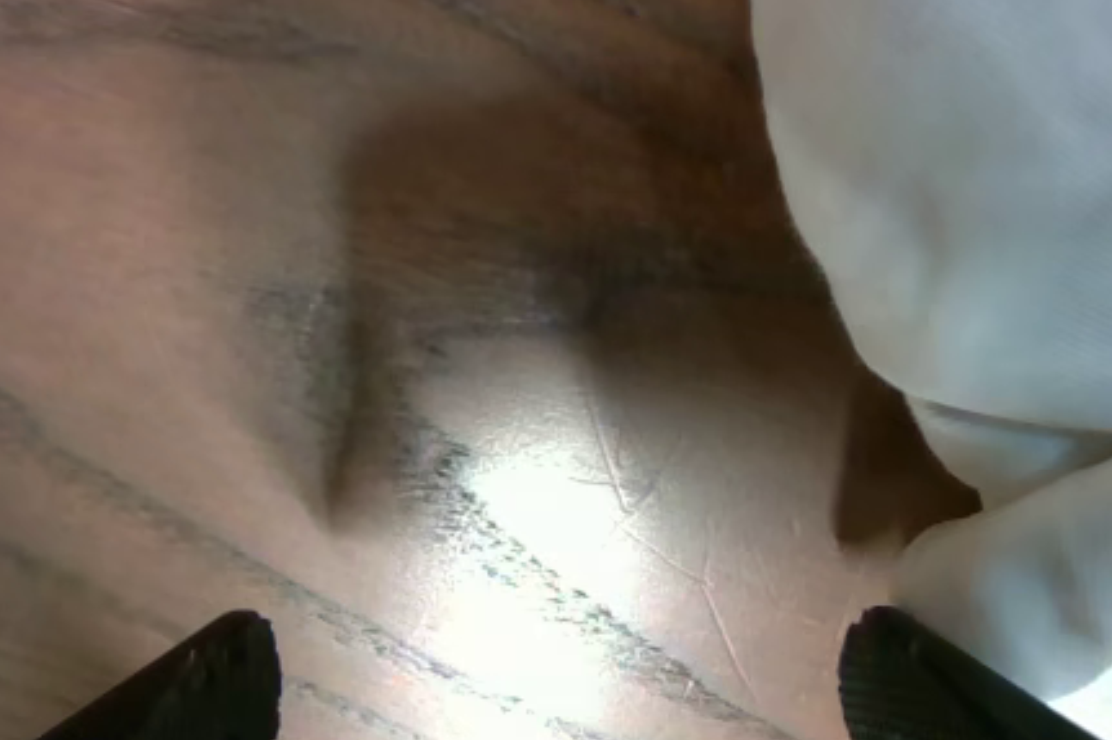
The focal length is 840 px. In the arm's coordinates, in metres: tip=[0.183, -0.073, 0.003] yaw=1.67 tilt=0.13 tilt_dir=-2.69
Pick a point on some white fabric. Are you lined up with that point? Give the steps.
White fabric: pixel (1077, 68)
Where the gripper would land: (562, 565)
Error right in the picture ≈ 0.051 m
Error up in the picture ≈ 0.063 m
Picture right, in the arm's axes = (cos(yaw), sin(yaw)) = (cos(1.67), sin(1.67)) = (-0.099, 0.995)
Picture up, in the arm's axes = (-sin(yaw), cos(yaw)) = (-0.995, -0.099)
Move = error right × picture right + error up × picture up = 0.051 × (-0.099, 0.995) + 0.063 × (-0.995, -0.099) = (-0.068, 0.045) m
New position = tip + move = (0.183, -0.073) + (-0.068, 0.045) = (0.115, -0.028) m
Distance to move = √((-0.068)² + 0.045²) = 0.082 m
Lined up (within 0.02 m)? 0.082 ≥ 0.02, so no
